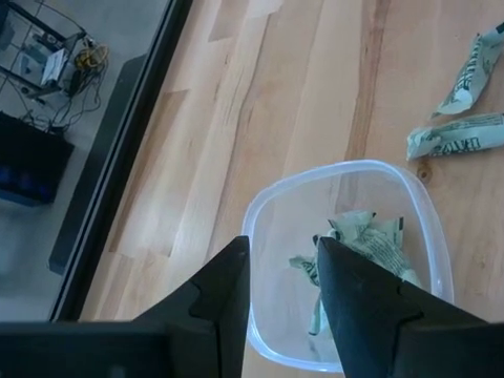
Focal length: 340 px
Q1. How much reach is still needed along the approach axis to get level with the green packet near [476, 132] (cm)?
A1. roughly 7.1 centimetres

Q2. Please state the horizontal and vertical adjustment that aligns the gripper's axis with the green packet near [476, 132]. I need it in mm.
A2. 99 millimetres right and 26 millimetres up

